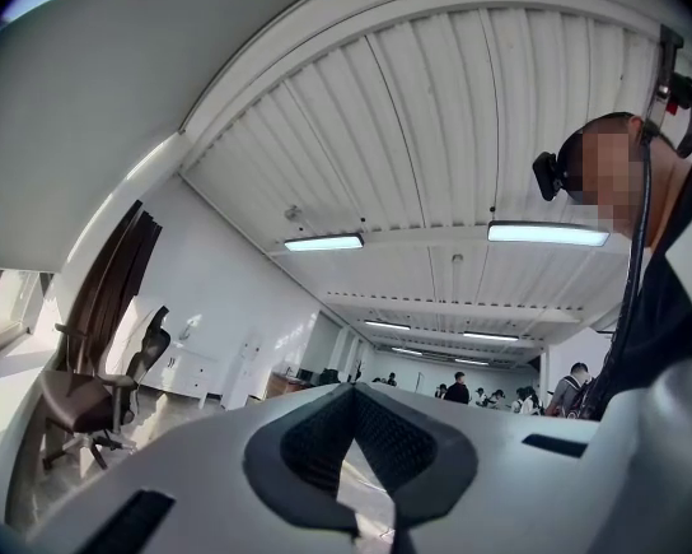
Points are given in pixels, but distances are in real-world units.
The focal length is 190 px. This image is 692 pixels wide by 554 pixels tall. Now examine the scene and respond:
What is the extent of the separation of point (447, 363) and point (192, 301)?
6486 mm

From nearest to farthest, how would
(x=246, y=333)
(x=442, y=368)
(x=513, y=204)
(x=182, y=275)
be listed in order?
(x=513, y=204), (x=182, y=275), (x=246, y=333), (x=442, y=368)

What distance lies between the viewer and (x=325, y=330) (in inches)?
223.82

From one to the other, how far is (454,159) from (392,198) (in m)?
0.75

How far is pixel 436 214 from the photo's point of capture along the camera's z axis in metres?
1.96

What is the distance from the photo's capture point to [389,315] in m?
5.05

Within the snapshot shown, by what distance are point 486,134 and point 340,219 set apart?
1.88 meters

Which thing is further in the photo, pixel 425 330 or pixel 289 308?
pixel 425 330

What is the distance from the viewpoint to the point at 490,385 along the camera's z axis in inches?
171.26

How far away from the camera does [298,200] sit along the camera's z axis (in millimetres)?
2435

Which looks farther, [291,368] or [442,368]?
[442,368]

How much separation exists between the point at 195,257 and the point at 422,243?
3.26m

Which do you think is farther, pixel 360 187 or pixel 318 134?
pixel 360 187

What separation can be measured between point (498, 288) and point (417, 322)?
2.61 m

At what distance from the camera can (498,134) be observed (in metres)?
1.07

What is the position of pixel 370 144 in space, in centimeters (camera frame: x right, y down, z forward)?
(21.7, -120.5, 155.8)

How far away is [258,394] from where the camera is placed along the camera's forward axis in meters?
3.41

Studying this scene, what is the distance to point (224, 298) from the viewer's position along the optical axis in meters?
2.99

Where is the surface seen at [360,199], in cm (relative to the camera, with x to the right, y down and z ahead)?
(16.6, -90.2, 214.8)

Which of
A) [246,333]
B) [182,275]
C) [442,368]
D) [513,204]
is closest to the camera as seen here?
[513,204]

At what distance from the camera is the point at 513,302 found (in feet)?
9.07

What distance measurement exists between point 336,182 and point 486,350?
6.02 m

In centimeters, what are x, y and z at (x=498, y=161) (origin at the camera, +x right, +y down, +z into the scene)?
(127.6, -100.9, 124.2)
